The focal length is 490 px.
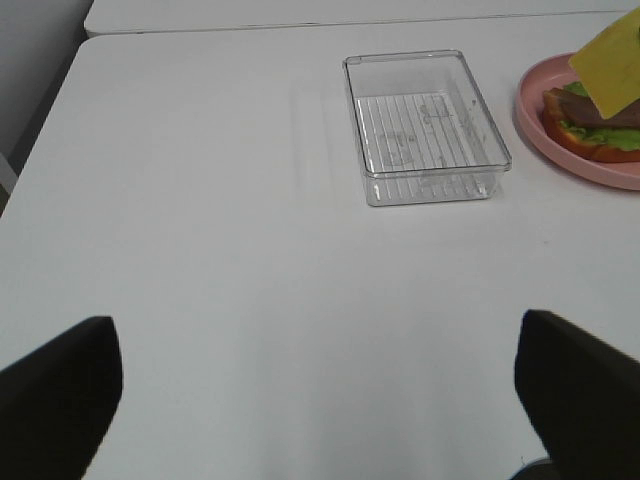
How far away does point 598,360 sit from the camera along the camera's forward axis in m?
0.09

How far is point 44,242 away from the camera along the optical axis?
1.464 feet

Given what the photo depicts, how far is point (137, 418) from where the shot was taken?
34.4 cm

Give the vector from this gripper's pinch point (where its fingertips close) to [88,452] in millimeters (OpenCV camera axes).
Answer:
(-48, 18, -16)

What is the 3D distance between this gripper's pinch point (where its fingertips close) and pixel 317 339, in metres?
0.27

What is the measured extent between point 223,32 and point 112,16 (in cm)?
16.9

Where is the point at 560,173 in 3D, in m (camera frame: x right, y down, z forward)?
(0.243, -0.045, 0.498)

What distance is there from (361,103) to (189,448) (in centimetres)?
40.2

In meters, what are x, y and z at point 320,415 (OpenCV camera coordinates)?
(0.002, 0.136, 0.343)

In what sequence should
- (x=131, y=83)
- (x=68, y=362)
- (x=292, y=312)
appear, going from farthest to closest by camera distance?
(x=131, y=83) > (x=292, y=312) > (x=68, y=362)

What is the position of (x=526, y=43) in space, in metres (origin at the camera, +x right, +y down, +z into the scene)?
(0.274, -0.230, 0.655)

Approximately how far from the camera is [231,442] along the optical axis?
332mm

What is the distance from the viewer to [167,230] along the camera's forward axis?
17.89 inches

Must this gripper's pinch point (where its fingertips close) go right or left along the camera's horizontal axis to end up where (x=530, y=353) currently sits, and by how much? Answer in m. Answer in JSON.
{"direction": "right", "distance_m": 0.049}

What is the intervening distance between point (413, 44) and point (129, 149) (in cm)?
38.6

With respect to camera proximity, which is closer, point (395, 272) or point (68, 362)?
point (68, 362)

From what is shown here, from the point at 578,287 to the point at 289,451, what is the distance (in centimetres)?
26.5

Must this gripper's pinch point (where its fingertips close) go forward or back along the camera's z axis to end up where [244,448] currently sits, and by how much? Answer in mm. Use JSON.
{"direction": "forward", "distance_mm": 209}

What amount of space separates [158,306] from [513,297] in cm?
28.8

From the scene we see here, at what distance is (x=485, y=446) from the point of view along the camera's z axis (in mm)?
328

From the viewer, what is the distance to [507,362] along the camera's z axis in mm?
367

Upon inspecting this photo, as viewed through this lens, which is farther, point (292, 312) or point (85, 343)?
point (292, 312)

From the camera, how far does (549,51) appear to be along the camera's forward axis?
0.64 m

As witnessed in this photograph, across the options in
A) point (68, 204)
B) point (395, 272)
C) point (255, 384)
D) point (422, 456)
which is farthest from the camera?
point (68, 204)

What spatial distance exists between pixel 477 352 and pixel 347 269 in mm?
121

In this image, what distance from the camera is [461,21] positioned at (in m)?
0.69

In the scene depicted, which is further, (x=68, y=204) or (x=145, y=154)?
(x=145, y=154)
